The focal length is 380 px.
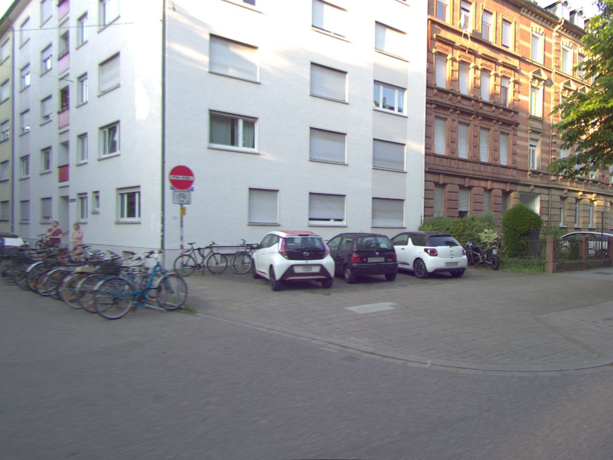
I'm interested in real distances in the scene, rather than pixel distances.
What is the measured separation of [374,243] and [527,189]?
718 inches

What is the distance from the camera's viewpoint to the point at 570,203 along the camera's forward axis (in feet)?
88.8

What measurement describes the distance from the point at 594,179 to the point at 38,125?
127 ft

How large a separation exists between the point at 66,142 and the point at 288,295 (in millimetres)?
18954

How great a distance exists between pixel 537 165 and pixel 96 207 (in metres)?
26.6

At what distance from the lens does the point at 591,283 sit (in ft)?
35.1

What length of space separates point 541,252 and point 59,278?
51.1 ft

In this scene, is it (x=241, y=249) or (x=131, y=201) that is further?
(x=131, y=201)

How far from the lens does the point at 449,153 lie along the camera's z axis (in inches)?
822

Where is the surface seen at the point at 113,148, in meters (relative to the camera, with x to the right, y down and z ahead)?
(-8.20, -3.36, 16.71)

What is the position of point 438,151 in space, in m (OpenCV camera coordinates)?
(7.43, -4.24, 20.79)

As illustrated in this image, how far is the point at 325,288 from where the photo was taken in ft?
30.8

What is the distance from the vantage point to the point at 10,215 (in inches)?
1062

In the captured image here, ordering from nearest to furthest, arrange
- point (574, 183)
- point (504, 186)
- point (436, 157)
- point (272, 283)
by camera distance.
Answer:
point (272, 283), point (436, 157), point (504, 186), point (574, 183)

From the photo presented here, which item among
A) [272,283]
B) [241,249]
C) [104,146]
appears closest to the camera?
[272,283]

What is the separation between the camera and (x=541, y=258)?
13.8 meters

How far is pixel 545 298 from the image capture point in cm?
855

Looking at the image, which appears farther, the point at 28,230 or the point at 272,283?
the point at 28,230

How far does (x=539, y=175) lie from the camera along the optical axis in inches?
998

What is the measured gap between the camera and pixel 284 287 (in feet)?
31.3

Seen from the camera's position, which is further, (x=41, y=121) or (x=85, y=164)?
(x=41, y=121)

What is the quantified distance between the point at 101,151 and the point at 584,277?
2001 centimetres

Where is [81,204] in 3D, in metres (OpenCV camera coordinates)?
(-11.17, -1.19, 19.54)
